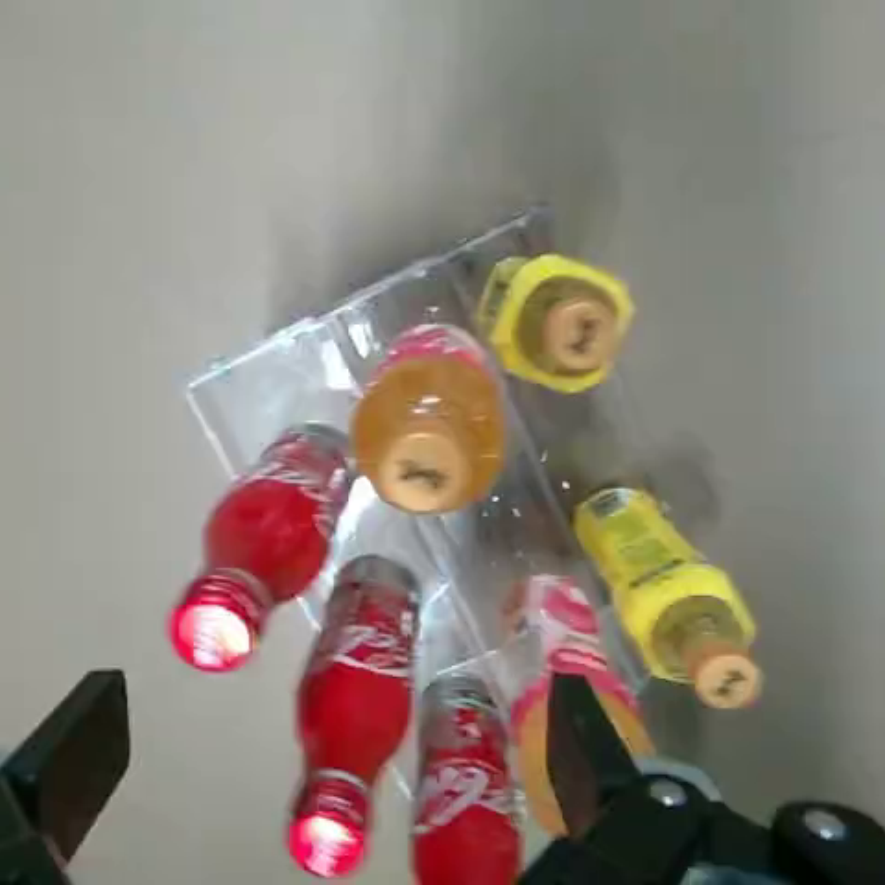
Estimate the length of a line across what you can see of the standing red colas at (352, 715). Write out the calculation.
Actual size ≈ 4.6 cm
Opposite edges: (297, 712), (408, 720)
Size in the image = √((408 − 297)² + (720 − 712)²) = 111 px
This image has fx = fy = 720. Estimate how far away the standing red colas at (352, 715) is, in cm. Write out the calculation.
Depth = focal length × actual size ÷ size in the image = 720 × 4.6 ÷ 111 = 29.8 cm
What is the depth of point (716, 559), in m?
0.55
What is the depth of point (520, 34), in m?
0.47
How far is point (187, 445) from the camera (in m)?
0.56
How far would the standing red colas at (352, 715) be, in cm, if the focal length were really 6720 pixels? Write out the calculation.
Depth = focal length × actual size ÷ size in the image = 6720 × 4.6 ÷ 111 = 278.5 cm
